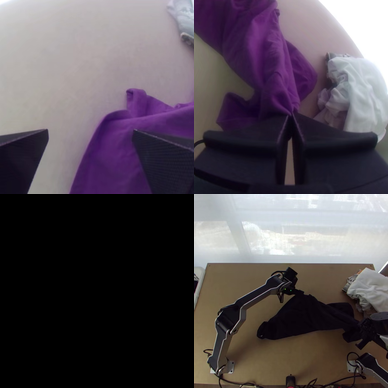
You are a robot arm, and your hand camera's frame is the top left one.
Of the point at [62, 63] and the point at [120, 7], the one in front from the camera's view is the point at [62, 63].
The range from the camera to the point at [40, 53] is 180 mm.
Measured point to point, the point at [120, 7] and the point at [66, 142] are 268 mm apart.
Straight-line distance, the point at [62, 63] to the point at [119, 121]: 104 mm.
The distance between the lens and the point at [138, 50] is 226 mm.
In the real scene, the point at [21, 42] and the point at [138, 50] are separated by 185 mm, point to point.
